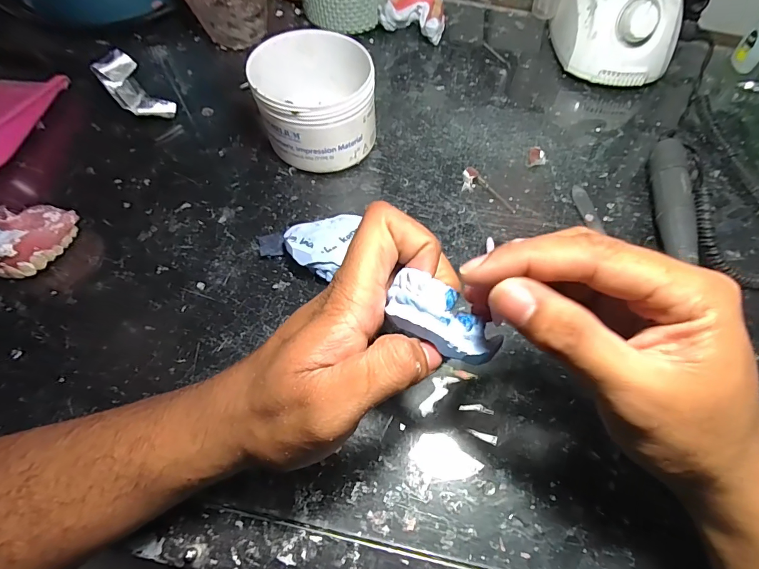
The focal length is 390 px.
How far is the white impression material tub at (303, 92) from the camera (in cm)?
31.6
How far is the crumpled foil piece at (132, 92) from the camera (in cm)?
33.9
